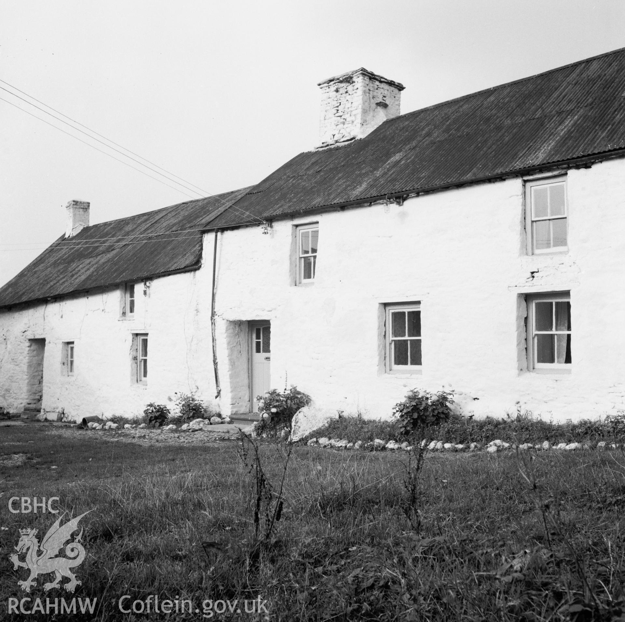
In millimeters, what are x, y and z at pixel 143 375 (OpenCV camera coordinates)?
(-4848, 1838, 18781)

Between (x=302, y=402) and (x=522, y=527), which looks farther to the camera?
(x=302, y=402)

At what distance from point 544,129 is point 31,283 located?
64.7ft

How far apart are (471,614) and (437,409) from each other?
26.9 ft

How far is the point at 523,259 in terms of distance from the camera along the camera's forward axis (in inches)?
440

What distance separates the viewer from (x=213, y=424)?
15.3 m

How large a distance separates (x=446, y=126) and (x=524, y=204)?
4280 mm

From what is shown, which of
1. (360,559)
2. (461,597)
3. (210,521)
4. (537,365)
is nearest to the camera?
(461,597)

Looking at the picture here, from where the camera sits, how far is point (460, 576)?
12.7ft

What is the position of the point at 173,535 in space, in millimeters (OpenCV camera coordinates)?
(-1052, 1706, 4977)

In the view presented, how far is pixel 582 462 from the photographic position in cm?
695

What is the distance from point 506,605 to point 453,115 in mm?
13402

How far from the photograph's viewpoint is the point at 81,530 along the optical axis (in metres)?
5.05

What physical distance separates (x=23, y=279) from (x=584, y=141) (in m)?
22.3

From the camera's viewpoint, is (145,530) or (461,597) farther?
(145,530)

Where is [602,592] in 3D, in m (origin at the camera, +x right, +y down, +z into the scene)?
(1.57, 1.53, 3.56)

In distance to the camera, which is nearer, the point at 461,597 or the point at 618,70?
the point at 461,597

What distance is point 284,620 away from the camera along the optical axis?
12.3 feet

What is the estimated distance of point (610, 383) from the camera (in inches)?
402

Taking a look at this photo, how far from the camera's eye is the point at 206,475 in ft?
24.7

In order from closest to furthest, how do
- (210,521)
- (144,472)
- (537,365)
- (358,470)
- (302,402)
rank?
(210,521) → (358,470) → (144,472) → (537,365) → (302,402)

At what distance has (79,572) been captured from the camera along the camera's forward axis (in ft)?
14.0

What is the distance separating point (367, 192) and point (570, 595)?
34.9 feet
